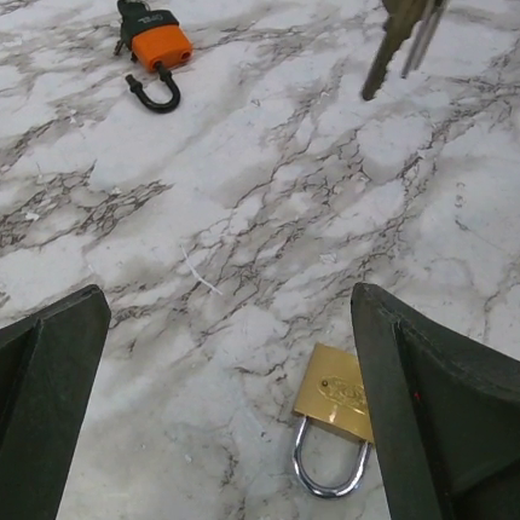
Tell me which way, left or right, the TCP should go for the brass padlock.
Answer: right
